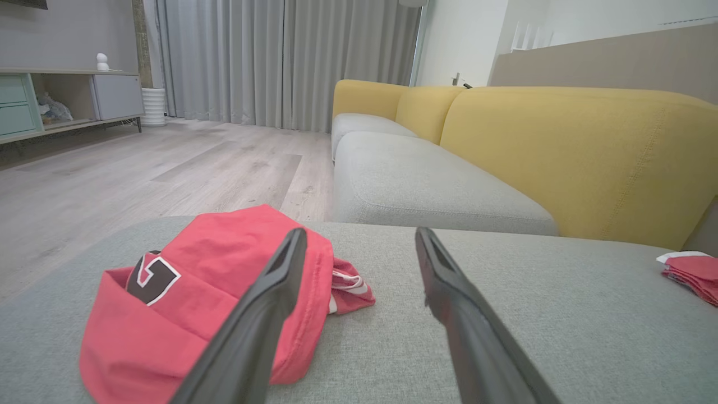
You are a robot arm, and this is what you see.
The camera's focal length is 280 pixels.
farther from camera: the red garment at (224, 263) than the yellow backrest at (561, 145)? Write 1 for yes and 0 for no.

0

please estimate depth for the spot at pixel (281, 220)
A rough figure will do.

28 centimetres.

camera to the spot at pixel (441, 70) longer than camera to the spot at pixel (419, 308)? Write 1 for yes and 0 for no.

1

The spot at pixel (585, 94) vs the spot at pixel (330, 65), which is nearer the lens?

The spot at pixel (585, 94).

Relative to the camera, is the spot at pixel (429, 109) nearer than the spot at pixel (355, 83)? Write 1 for yes and 0 for no.

1

Work out how far the red garment at (224, 263) is from the spot at pixel (585, 94). A rough figure will do.

102 centimetres.

Based on this photo, what's the distance between the spot at pixel (330, 65) and the yellow backrest at (561, 145)? A rough figure will do.

308 centimetres.

